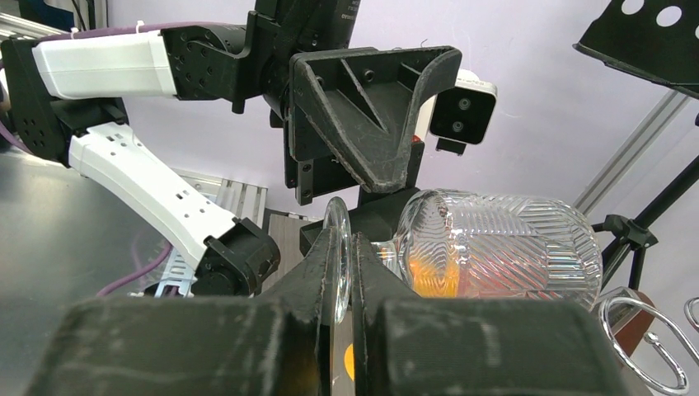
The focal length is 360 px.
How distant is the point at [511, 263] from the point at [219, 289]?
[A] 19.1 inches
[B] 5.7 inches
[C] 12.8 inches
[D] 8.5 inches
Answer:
C
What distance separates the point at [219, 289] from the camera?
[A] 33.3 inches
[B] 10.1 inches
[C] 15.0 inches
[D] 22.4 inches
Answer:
C
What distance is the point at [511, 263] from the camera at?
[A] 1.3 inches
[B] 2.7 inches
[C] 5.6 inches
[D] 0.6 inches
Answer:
C
